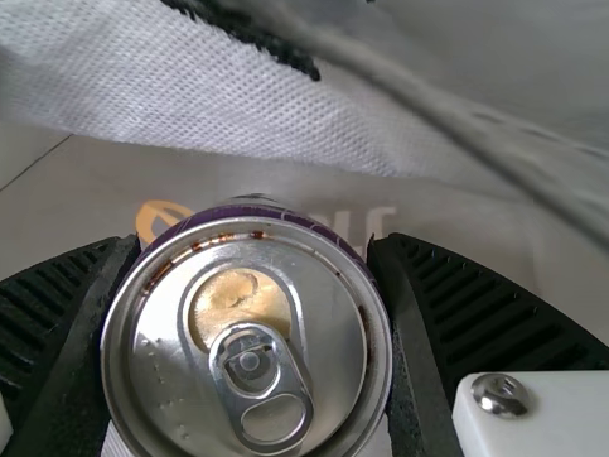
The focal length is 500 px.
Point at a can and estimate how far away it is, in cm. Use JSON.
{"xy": [247, 344], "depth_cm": 9.2}
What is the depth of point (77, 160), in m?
0.29
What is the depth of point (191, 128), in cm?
10.0
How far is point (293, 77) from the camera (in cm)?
8.9
